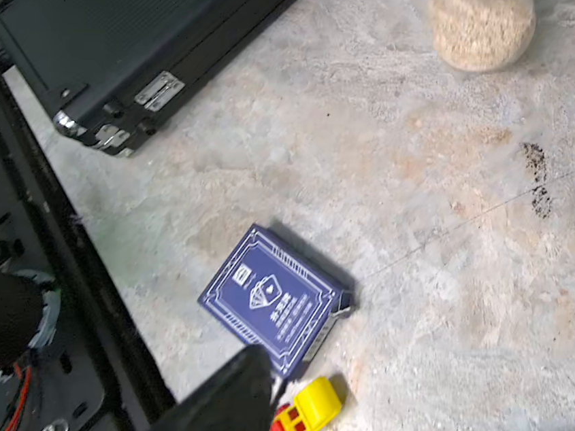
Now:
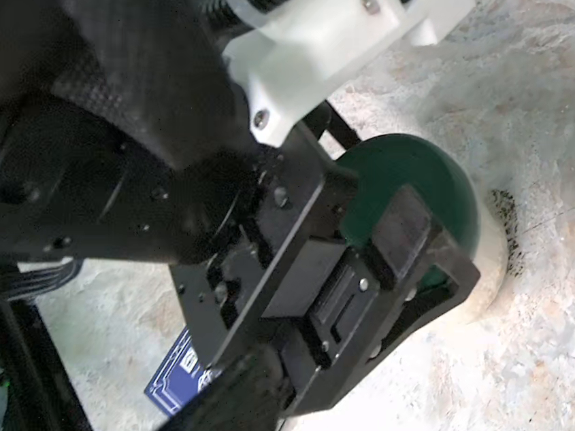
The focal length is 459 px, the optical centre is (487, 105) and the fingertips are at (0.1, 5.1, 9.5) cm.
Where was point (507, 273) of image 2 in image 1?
[536, 215]
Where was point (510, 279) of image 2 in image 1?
[539, 220]
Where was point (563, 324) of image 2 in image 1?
out of view
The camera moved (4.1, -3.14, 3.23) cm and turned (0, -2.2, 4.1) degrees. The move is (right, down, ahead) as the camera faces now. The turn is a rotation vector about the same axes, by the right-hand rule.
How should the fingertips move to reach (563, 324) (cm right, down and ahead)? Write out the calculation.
Match in image 1: out of view, so can't triangulate
Depth by eye: about 28.3 cm
Right of the camera: about 4.7 cm
Down from the camera: about 12.6 cm
Offset = (right, down, depth) - fingertips = (4.7, 12.6, 28.3) - (0.1, 5.1, 9.5) = (4.6, 7.5, 18.8) cm
Would closing now pinch that exact spot? no
